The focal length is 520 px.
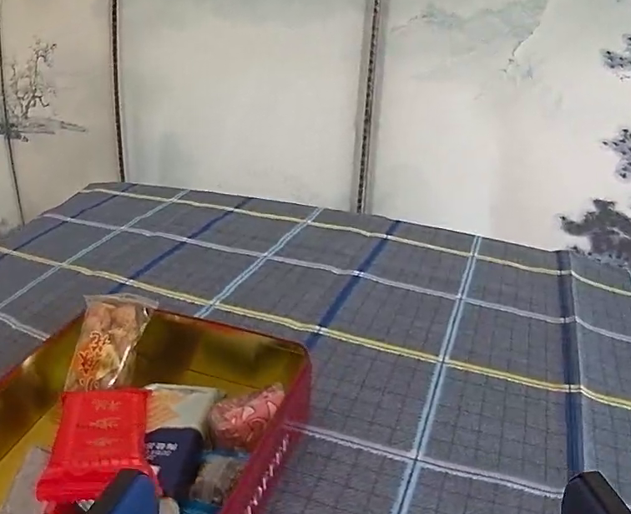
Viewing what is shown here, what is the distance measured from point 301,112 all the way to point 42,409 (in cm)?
62.5

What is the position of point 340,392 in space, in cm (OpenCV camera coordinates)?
(1.7, 9.6, 35.7)

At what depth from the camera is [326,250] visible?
1.869 feet

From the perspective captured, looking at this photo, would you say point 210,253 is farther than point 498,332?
Yes

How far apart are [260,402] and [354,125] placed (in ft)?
1.917

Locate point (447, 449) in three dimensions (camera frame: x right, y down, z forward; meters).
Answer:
(0.085, 0.123, 0.307)

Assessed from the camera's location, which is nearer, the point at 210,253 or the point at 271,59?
the point at 210,253

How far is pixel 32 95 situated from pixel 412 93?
35.64 inches

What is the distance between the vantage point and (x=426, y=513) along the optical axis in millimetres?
261

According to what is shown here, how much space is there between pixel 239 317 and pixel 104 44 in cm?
74.8

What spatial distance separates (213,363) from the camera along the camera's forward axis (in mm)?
359

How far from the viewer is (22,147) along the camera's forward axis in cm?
116.3

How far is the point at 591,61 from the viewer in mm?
613

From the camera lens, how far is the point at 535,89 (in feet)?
2.178

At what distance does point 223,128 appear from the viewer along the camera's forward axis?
877mm

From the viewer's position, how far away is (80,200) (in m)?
0.729

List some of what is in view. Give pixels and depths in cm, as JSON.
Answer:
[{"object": "painted screen", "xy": [440, 13], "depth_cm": 67.5}, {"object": "bare cloth", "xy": [440, 431], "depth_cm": 32.1}]

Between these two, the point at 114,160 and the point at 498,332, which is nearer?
the point at 498,332
